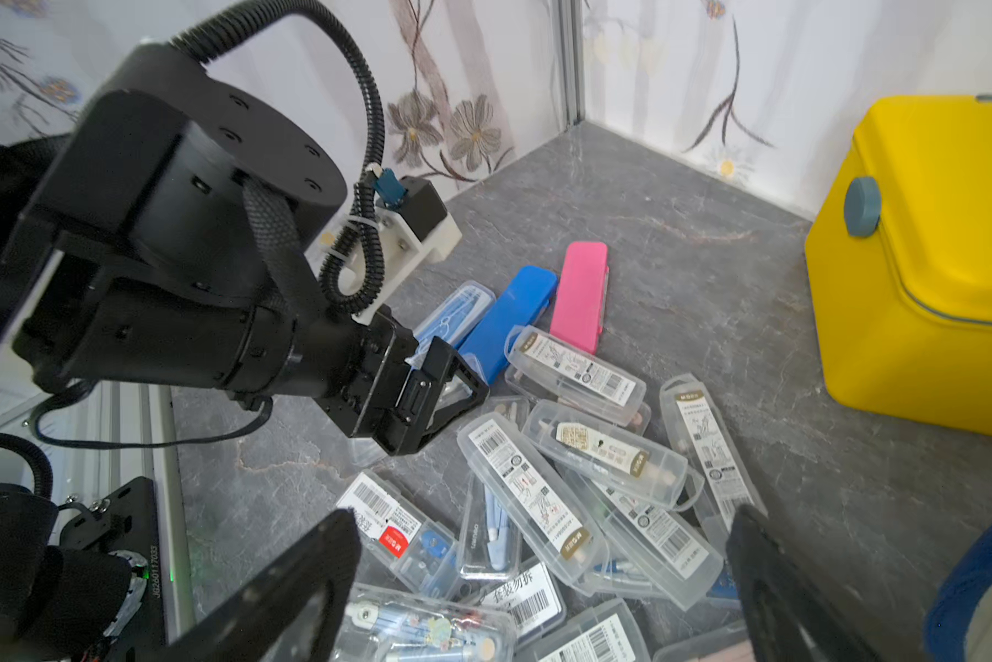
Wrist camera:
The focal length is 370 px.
Q: Going by the picture from the wrist, should the gripper shift up or shift down to point at the white label at x=517, y=590?
A: down
Q: Project the fingertip-to-white label at x=517, y=590 vector onto the approach axis: how long is it, in centimetres? Round it. Don't use digits.
A: ten centimetres
Q: Does the white label at x=517, y=590 appear on the left or right relative to the tool tip?
A: left
